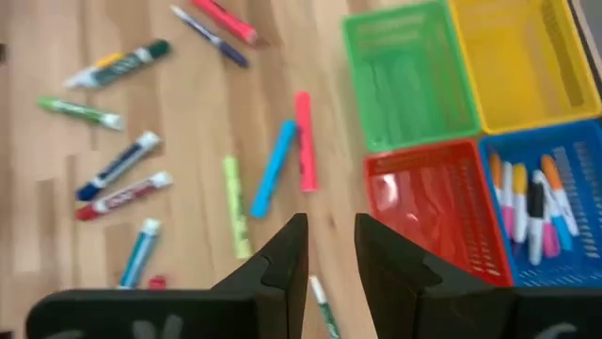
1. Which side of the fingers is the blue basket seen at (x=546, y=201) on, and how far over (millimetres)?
250 millimetres right
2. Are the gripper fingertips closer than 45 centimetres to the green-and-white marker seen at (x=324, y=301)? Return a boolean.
true
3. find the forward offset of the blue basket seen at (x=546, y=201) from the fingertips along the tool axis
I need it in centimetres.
19.6 centimetres
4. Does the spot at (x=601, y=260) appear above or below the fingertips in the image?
below
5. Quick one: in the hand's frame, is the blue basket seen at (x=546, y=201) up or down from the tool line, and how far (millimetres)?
89 millimetres down
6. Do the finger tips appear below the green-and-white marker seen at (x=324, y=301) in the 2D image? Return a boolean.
false
